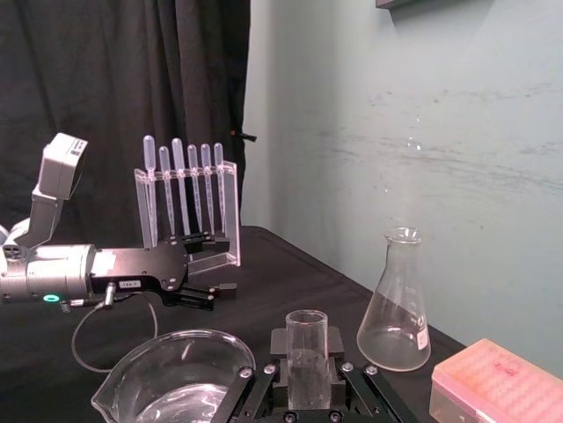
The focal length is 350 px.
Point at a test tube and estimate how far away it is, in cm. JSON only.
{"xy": [318, 382], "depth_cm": 14.4}
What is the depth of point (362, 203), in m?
0.958
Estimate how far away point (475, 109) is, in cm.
64.9
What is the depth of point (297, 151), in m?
1.192
